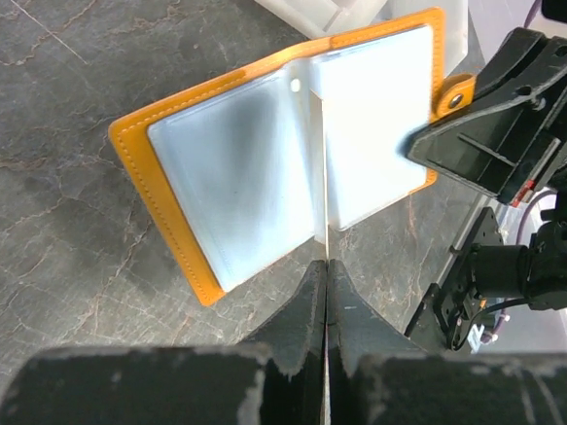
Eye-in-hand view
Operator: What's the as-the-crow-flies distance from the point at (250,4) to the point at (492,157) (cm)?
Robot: 19.5 centimetres
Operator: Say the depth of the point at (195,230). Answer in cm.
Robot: 18.0 centimetres
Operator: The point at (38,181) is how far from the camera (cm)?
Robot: 20.4 centimetres
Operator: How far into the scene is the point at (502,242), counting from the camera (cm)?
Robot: 56.0 centimetres
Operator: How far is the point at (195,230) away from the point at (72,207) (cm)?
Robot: 7.3 centimetres
